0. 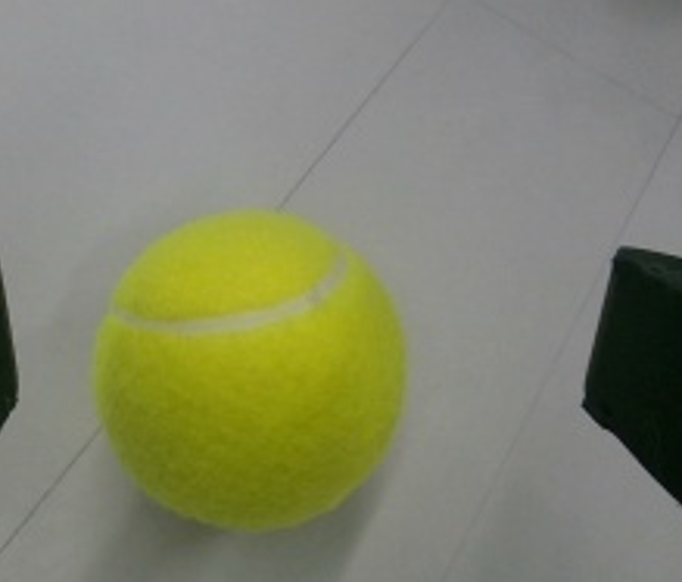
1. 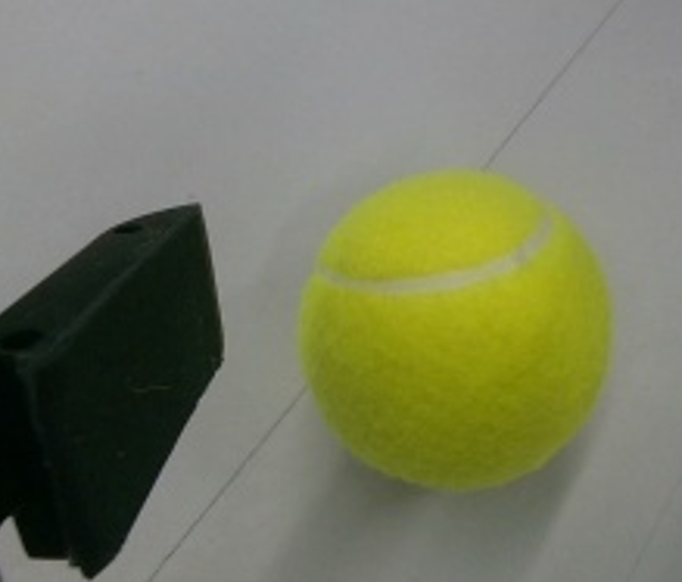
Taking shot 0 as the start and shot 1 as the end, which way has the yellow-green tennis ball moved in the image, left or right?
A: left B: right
B
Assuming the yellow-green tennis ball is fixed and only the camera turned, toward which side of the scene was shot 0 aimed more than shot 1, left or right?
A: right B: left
A
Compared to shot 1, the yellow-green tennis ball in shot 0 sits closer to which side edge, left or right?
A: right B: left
B
